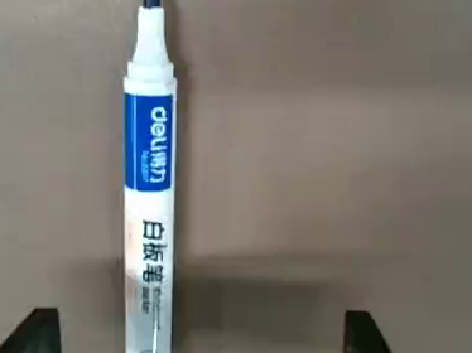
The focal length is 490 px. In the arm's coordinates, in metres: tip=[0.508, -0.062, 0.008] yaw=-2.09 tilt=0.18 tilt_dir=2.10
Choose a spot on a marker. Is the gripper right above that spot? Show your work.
Marker: at (147, 202)
Where the gripper would land: (209, 301)
Offset right in the picture ~ -0.016 m
Offset up in the picture ~ 0.039 m
Picture right, in the arm's axes = (cos(yaw), sin(yaw)) = (cos(-2.09), sin(-2.09)) = (-0.496, -0.868)
Picture up, in the arm's axes = (-sin(yaw), cos(yaw)) = (0.868, -0.496)
Move = offset right * picture right + offset up * picture up = -0.016 * (-0.496, -0.868) + 0.039 * (0.868, -0.496) = (0.042, -0.005) m
Target = tip + move = (0.508, -0.062) + (0.042, -0.005) = (0.550, -0.067) m
Distance to move = sqrt(0.042**2 + (-0.005)**2) = 0.042 m
Lined up (within 0.02 m)? 0.042 >= 0.02, so no
